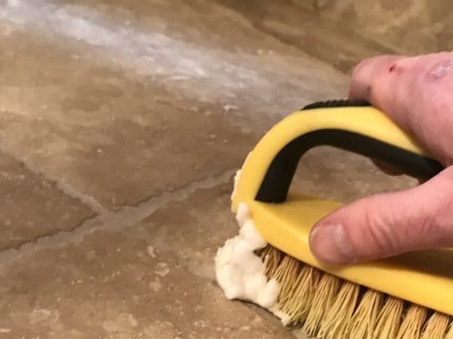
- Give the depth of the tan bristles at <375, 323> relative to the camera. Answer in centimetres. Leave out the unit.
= 50.8
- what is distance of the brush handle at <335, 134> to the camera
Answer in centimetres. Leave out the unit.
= 49.6
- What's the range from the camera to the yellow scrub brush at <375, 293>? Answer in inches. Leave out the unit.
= 19.9
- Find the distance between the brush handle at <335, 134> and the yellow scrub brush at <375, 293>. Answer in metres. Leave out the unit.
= 0.077
